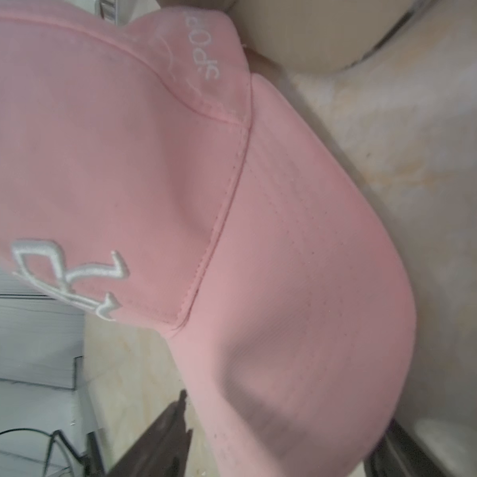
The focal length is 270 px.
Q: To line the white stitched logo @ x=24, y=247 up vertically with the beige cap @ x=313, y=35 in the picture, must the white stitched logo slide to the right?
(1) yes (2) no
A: (1)
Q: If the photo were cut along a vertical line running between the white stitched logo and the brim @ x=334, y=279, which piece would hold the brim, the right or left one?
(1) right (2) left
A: (1)
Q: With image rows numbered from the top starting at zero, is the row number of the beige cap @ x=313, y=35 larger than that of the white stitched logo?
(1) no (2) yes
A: (1)
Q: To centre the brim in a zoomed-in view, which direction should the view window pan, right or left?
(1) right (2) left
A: (1)
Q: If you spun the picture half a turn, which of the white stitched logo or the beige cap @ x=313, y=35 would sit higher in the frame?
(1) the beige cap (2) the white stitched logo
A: (2)
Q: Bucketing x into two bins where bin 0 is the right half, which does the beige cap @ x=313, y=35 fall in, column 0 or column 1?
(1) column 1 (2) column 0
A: (2)
